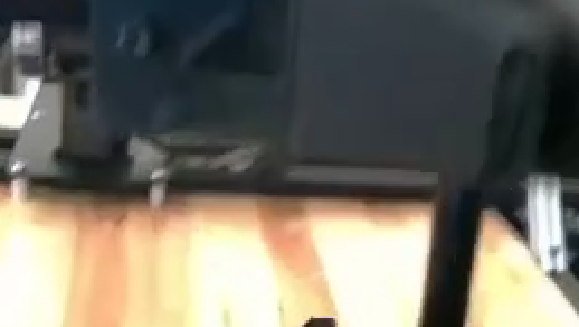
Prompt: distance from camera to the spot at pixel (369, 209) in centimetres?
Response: Looks like 64.3 centimetres.

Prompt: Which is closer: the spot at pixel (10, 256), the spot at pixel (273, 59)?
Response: The closer one is the spot at pixel (273, 59).

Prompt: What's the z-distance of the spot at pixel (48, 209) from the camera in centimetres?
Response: Approximately 57.4 centimetres.

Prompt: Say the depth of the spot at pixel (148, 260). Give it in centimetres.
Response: Maybe 52.6 centimetres.

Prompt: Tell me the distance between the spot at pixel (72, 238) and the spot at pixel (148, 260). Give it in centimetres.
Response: I'd say 6.3 centimetres.

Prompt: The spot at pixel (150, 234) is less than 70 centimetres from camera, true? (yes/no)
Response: Yes.

